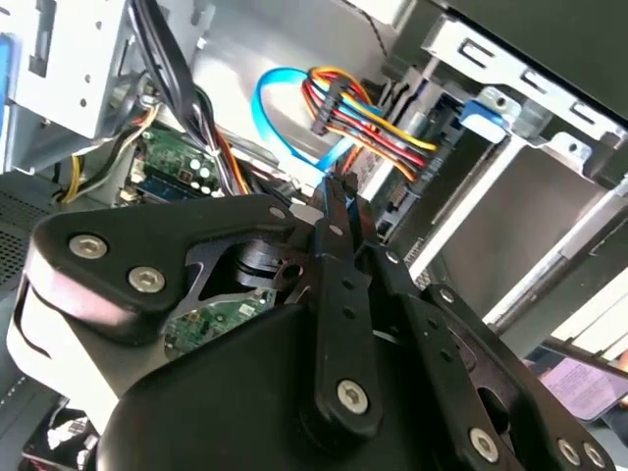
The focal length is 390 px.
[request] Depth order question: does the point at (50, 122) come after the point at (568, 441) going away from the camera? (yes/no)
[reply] yes
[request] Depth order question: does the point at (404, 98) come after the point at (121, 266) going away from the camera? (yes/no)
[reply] yes
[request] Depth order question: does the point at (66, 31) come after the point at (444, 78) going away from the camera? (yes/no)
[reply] no
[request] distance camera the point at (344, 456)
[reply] The point at (344, 456) lies at roughly 2.4 inches from the camera.
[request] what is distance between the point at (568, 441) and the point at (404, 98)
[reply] The distance from the point at (568, 441) to the point at (404, 98) is 6.4 inches.
